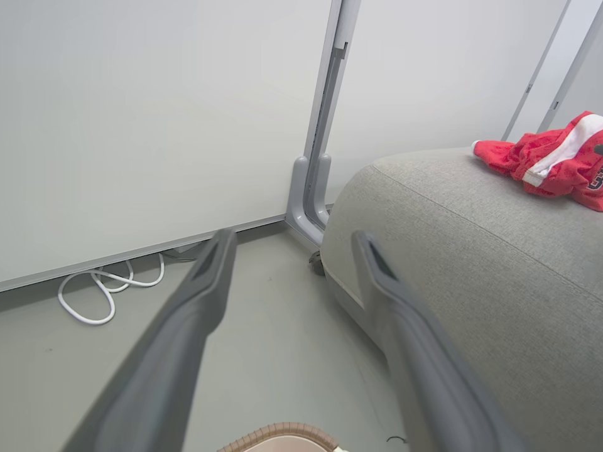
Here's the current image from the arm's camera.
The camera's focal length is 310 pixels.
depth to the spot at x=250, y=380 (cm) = 51.9
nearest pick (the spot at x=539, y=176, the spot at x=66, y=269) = spot at x=539, y=176
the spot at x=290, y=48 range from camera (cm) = 58.7
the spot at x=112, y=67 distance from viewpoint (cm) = 43.7
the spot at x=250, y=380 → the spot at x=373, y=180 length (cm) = 39.1
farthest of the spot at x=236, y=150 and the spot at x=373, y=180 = spot at x=236, y=150
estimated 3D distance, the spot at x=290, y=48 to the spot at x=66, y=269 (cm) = 59.1
